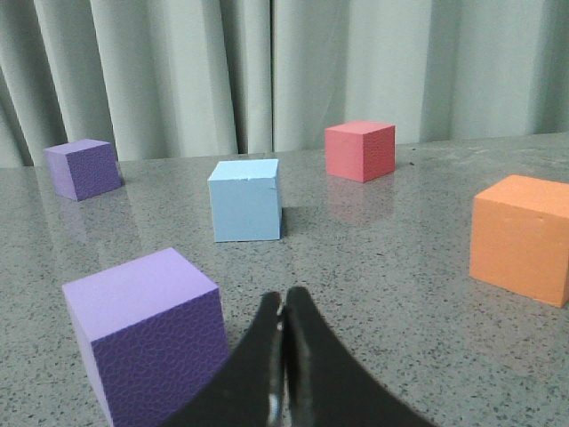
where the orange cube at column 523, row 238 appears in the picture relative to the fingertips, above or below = above
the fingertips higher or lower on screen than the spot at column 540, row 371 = higher
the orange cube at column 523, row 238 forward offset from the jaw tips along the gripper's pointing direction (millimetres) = 158
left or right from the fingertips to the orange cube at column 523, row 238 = right
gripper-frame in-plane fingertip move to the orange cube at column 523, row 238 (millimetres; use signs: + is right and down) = [149, 49]
